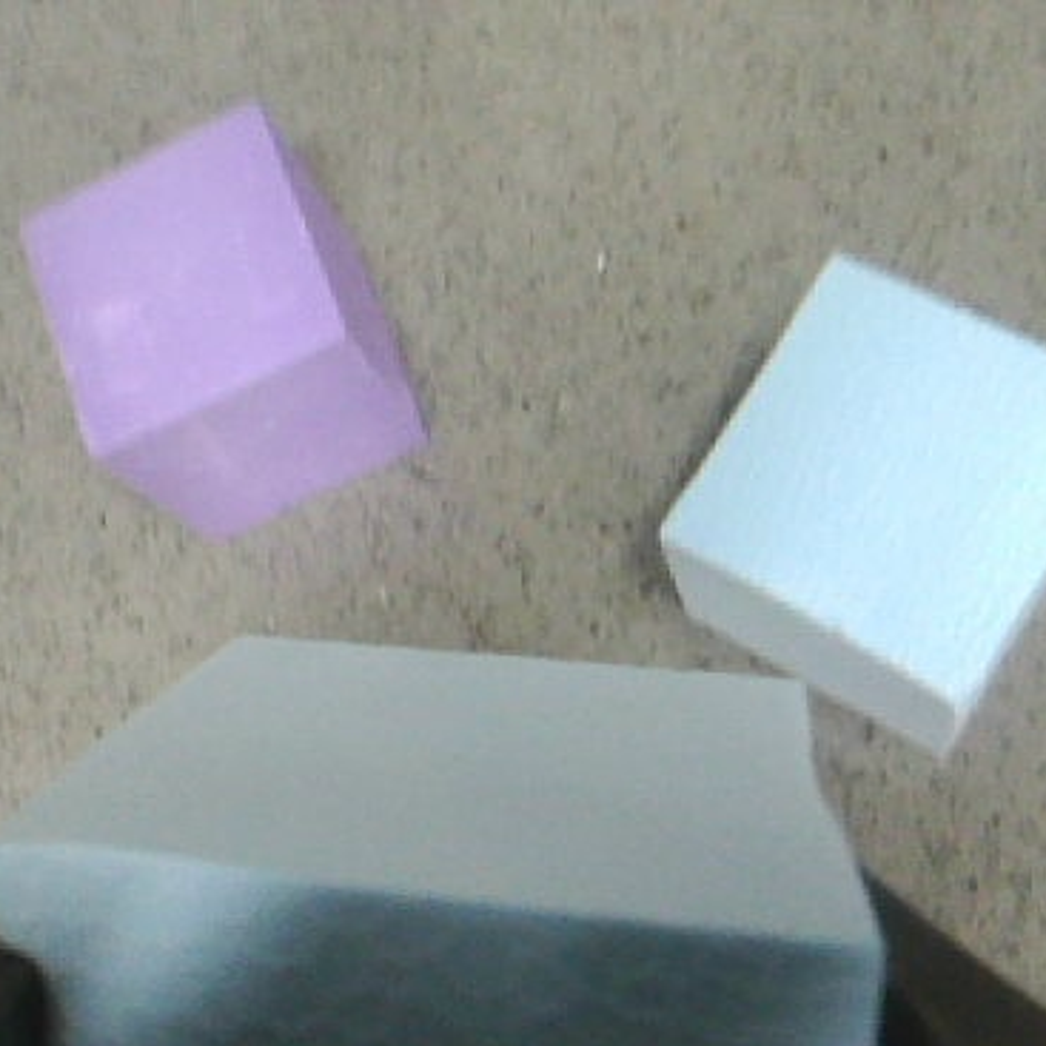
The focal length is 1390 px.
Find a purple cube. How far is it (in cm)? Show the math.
Location: (212, 300)
Edges: (135, 163), (295, 503)
Apparent size = √((295 - 135)² + (503 - 163)²) = 376 px
Actual size ≈ 8.3 cm
Distance = focal length × actual size / apparent size = 1390 × 8.3 / 376 = 30.7 cm
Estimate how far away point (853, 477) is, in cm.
23.5
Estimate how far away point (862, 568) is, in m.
0.23
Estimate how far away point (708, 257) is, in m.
0.32
